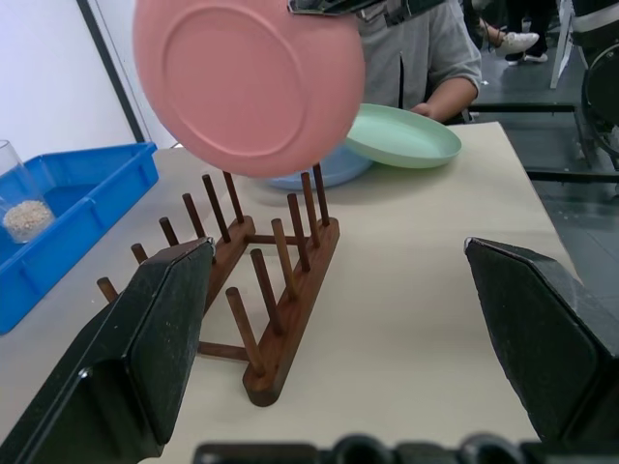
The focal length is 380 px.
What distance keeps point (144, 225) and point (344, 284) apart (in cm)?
29.9

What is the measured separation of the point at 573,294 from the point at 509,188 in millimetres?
407

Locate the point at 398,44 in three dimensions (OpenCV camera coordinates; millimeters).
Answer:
(218, -461, 915)

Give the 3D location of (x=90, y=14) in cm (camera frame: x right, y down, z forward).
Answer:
(-63.1, -63.8, 108.7)

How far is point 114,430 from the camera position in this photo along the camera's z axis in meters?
0.061

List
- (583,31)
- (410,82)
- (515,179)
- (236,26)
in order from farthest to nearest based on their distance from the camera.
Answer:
(410,82)
(515,179)
(583,31)
(236,26)

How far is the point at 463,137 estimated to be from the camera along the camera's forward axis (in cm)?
56.2

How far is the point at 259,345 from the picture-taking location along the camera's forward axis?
0.277 metres

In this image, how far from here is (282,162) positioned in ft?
1.040

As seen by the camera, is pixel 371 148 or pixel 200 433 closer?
pixel 200 433

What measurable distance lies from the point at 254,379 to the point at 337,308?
93 millimetres

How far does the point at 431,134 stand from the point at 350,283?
0.328 metres

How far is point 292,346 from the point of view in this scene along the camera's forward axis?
0.921ft

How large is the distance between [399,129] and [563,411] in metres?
0.570

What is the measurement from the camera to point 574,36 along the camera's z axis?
0.308 meters

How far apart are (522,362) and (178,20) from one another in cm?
26.6

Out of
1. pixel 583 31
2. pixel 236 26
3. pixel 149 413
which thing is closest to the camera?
pixel 149 413

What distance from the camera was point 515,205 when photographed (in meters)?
0.398

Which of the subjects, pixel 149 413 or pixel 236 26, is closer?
pixel 149 413

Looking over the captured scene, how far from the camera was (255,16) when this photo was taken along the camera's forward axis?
233 millimetres

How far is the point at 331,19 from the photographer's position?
236 mm

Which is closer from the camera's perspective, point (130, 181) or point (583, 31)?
point (583, 31)

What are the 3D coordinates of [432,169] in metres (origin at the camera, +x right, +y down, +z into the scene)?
(0.161, -0.085, 0.495)
